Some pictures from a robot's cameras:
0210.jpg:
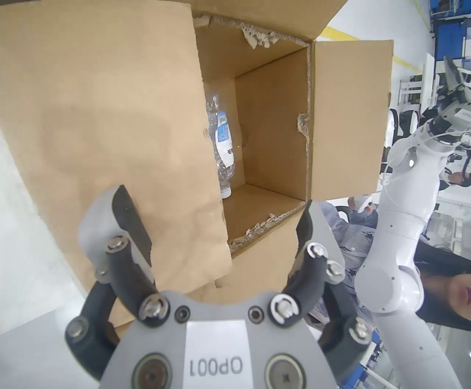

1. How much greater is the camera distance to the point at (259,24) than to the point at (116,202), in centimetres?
6.3
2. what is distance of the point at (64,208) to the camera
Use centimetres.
10.0
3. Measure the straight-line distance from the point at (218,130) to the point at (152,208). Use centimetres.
21.8
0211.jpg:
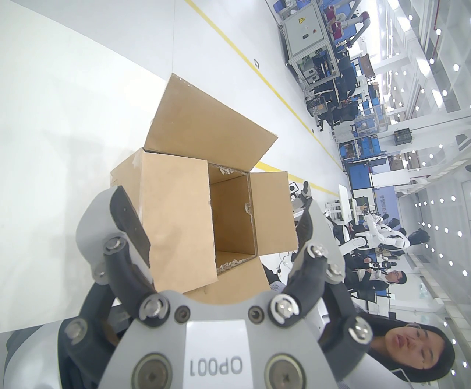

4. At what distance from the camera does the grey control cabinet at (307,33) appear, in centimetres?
354.8
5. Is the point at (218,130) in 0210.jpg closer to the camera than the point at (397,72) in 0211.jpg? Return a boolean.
true
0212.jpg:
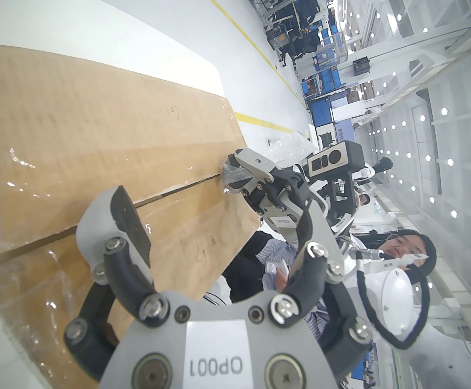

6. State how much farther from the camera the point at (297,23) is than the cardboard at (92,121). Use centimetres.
398.6
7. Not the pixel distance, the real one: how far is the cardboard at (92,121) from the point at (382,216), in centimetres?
776.4
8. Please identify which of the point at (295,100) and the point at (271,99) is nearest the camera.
point at (271,99)
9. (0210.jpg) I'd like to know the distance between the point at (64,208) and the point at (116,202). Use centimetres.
3.6
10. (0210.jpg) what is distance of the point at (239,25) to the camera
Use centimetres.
15.2
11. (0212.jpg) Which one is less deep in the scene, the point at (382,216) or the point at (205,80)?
point at (205,80)
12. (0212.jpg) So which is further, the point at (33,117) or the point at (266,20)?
point at (266,20)
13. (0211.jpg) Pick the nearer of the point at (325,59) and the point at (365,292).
point at (365,292)
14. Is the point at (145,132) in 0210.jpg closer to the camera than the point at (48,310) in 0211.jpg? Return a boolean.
true
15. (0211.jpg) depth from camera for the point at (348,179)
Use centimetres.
702.7
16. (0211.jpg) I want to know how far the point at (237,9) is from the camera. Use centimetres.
243.0
